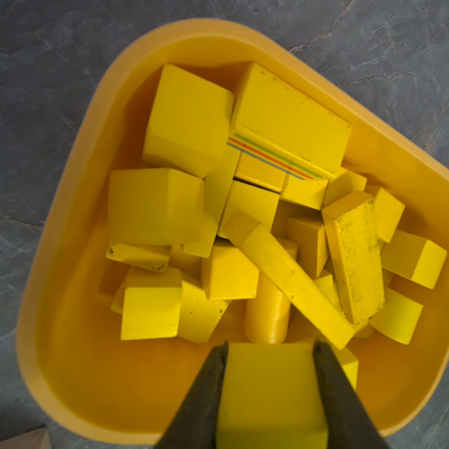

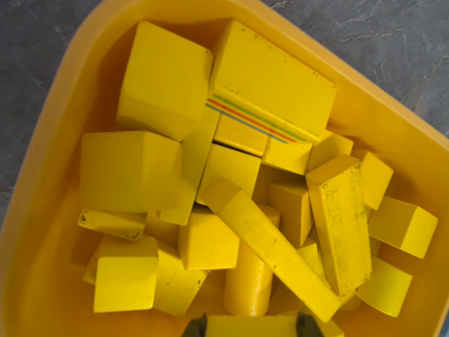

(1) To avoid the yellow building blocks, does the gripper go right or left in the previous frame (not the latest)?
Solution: Right.
